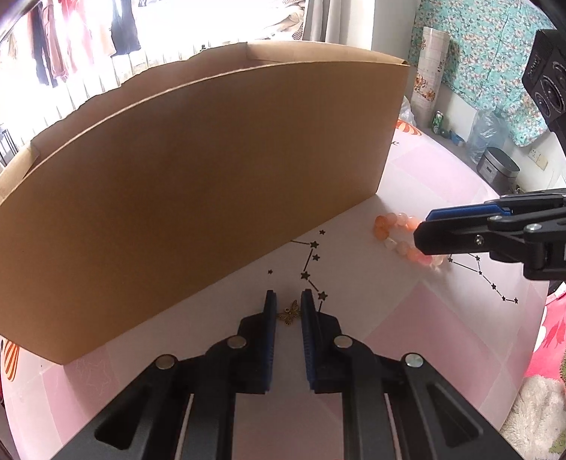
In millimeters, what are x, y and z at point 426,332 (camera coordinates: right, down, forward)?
(91, 63, 114)

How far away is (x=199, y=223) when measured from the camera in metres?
0.101

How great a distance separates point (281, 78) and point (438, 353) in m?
0.166

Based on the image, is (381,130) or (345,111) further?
(381,130)

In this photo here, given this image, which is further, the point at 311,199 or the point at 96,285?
the point at 311,199

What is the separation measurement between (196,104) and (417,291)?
16.0cm

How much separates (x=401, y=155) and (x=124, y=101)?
32.7 cm

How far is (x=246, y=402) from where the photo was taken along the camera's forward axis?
0.315 ft

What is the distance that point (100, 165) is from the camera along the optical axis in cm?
5.4

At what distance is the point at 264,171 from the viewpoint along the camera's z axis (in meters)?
0.103

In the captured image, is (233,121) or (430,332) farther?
(430,332)

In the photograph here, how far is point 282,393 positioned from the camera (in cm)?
9.9

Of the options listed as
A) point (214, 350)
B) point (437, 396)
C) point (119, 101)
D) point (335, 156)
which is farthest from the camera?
point (119, 101)

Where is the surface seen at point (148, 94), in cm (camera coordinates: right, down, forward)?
(-15.1, -15.5, 19.5)

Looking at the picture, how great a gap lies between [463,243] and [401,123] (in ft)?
0.908

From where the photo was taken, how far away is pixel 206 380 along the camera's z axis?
0.186 ft

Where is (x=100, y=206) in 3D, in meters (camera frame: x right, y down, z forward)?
(-0.065, -0.010, 0.063)

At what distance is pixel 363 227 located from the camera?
0.170 m

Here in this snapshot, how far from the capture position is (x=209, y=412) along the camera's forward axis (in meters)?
0.045

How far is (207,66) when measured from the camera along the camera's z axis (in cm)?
21.2

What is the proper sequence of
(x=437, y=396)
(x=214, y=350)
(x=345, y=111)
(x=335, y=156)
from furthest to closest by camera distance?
1. (x=335, y=156)
2. (x=345, y=111)
3. (x=214, y=350)
4. (x=437, y=396)

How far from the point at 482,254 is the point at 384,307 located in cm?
11.8

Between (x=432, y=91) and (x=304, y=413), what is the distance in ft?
5.829
